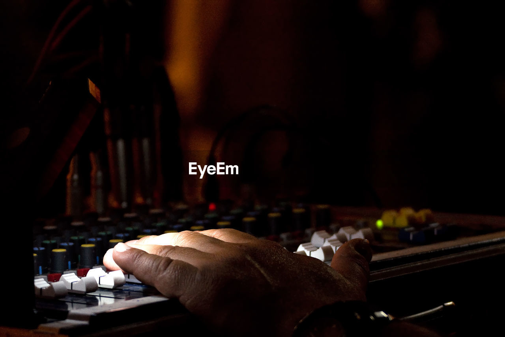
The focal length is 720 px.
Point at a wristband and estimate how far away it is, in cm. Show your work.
Position in the image: (343, 320)
Edges: (297, 324), (391, 316)
Size in the image = √((391 - 297)² + (324 - 316)²) = 94 px
Physical size ≈ 6.5 cm
Distance from the camera = focal length × physical size / size in the image = 720 × 6.5 / 94 = 49.8 cm
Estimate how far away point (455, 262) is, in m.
0.681
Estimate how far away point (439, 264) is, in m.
0.667
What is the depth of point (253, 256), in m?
0.537
